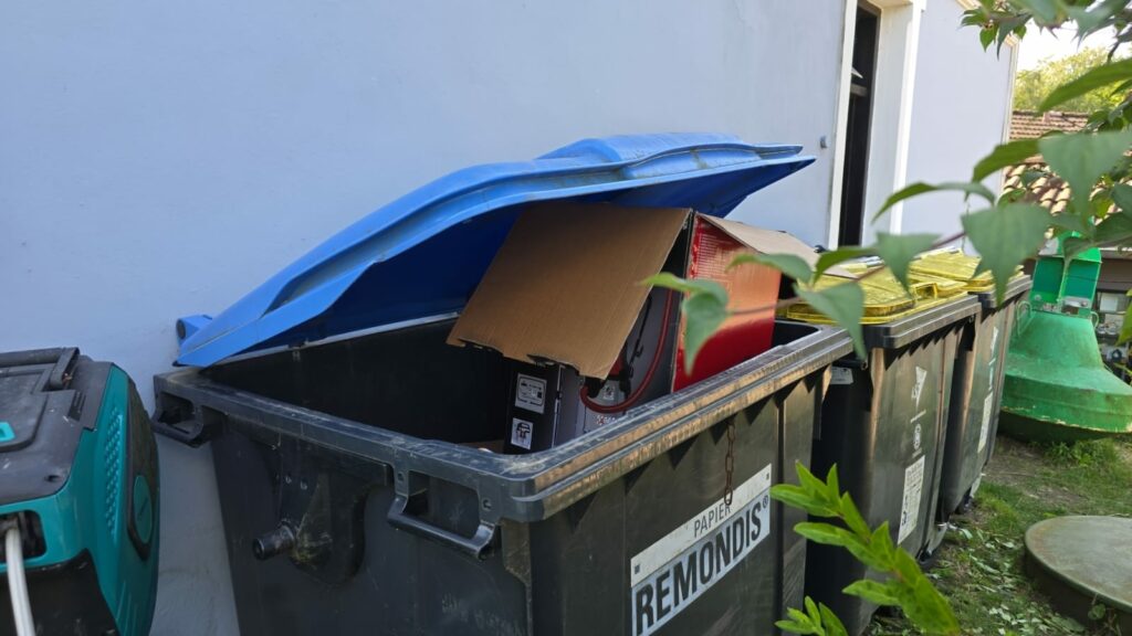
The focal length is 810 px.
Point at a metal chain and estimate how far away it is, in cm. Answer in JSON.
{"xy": [729, 463], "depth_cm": 162.6}
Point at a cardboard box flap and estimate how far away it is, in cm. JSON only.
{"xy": [568, 284], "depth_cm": 178.4}
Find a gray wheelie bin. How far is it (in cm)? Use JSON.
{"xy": [977, 396], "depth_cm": 303.2}
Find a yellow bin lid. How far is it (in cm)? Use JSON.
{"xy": [883, 296], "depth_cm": 223.0}
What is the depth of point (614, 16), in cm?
274.5
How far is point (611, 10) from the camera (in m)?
2.733
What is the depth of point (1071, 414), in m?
3.809
